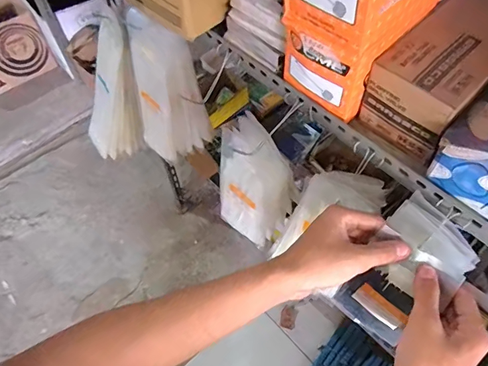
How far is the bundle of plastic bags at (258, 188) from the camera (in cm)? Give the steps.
Endpoints: (254, 115), (254, 244)
Real size ~ 20.9 cm
Apparent size = 244 - 115 = 129 px
Focal length ~ 400 px
Distance = focal length * real size / apparent size = 400 * 20.9 / 129 = 64.8 cm
